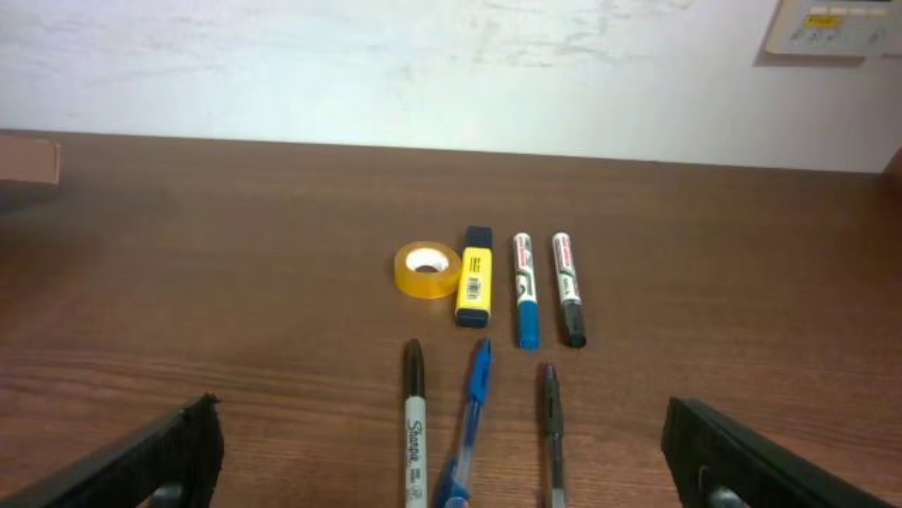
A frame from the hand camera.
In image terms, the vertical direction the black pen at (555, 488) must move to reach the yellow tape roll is up.
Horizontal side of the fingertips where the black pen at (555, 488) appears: right
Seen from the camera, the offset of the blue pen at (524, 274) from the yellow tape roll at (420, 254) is 9 centimetres right, 2 centimetres down and 1 centimetre back.
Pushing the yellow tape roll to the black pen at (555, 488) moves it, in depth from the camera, closer
